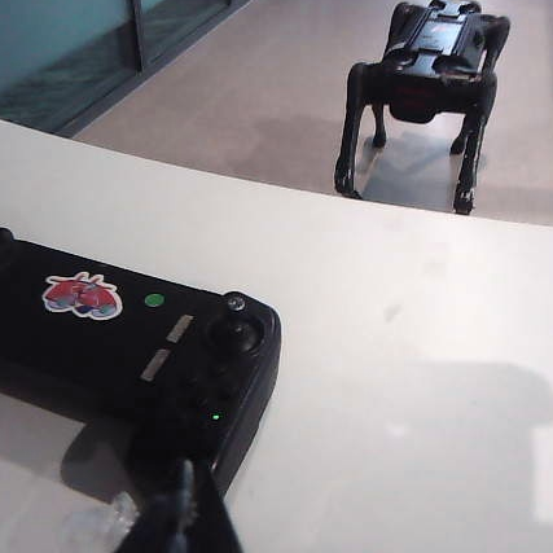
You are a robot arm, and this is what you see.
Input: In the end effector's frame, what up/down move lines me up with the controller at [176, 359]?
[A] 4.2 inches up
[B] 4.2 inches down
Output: B
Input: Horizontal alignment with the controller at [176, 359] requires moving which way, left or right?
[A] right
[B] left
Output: B
